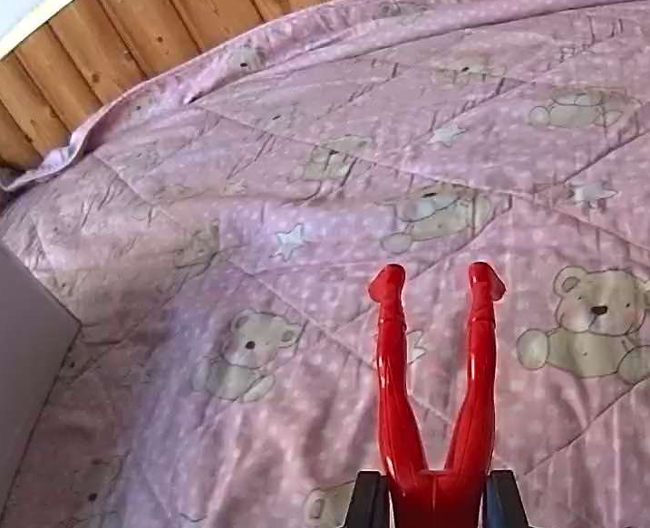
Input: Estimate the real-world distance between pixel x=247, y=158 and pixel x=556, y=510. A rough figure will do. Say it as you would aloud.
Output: Three hundred ninety-one millimetres.
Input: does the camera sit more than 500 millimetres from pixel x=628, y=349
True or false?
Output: False.
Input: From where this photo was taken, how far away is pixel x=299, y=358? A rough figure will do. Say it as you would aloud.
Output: Two hundred seventy-four millimetres.
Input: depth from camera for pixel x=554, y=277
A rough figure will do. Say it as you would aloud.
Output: Two hundred thirty-five millimetres.
